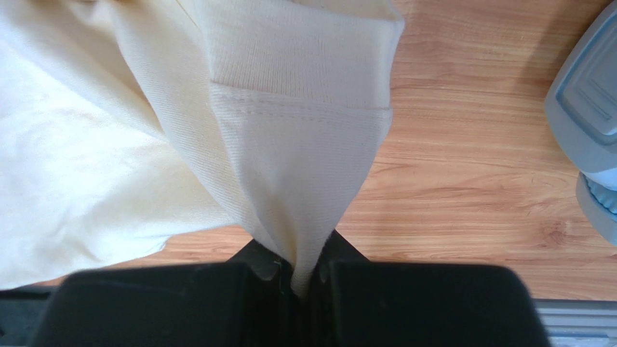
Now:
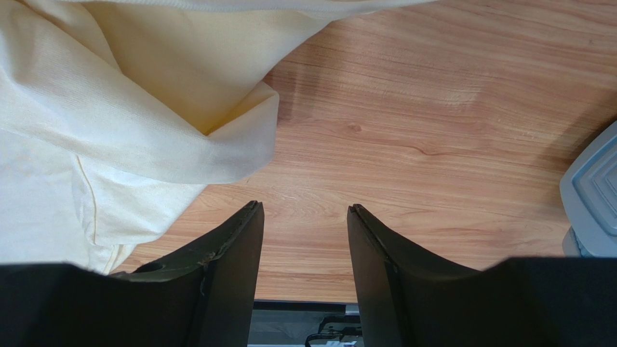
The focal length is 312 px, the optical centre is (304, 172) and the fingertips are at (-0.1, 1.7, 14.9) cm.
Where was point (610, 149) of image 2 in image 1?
[593, 44]
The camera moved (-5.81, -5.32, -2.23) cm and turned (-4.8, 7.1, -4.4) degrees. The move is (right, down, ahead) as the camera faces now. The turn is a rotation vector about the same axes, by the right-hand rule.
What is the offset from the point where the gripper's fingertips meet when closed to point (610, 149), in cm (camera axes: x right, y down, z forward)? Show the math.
Match in image 1: (593, 44)
Lens distortion: small
Corrected for the turn = (593, 44) rotated by (4.8, -7.1, 4.4) degrees = (545, 47)
Parallax in y = 47 - 149 = -102 px
Pixels from centre = 47 - 172 = -125 px
Depth = (focal length * move down - pixels from centre * move ahead) / parallax = (312 * (-5.32) - (-125) * (-2.23)) / (-102) = (-1659.84 - 278.75) / (-102) = -1938.59 / (-102) = 19.0 cm
Right of the camera ~ 18.9 cm
Down from the camera ~ -1.4 cm
Offset = (right, down, depth) - fingertips = (18.9, -1.4, 19.0) - (-0.1, 1.7, 14.9) = (19.0, -3.1, 4.1) cm
Would the fingertips close on that exact spot? no
